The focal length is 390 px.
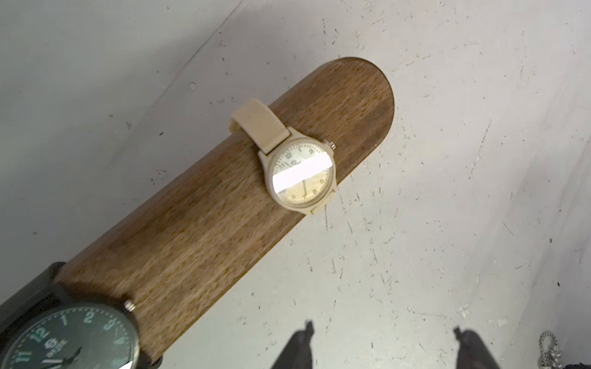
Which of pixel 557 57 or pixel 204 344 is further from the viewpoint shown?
pixel 557 57

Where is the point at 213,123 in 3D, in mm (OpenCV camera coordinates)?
(-50, -38, 268)

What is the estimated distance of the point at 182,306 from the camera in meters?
0.184

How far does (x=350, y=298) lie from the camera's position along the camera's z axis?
27.7 cm

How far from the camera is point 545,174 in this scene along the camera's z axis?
310 millimetres

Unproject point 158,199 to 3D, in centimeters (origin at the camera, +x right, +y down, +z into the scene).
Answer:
(-5.4, 0.4, 18.2)

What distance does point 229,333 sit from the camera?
0.264 metres

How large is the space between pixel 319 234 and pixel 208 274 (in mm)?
105

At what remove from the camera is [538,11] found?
0.320 meters

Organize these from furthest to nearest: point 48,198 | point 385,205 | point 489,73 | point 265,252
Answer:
point 489,73
point 385,205
point 48,198
point 265,252

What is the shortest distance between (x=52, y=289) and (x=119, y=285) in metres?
0.020

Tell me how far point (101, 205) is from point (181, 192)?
98 mm

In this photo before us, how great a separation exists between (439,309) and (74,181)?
246 mm

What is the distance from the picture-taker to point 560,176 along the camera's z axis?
31.3cm

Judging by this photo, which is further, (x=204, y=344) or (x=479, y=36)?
(x=479, y=36)

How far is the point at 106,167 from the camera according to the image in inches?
10.14

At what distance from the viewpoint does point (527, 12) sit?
12.49 inches
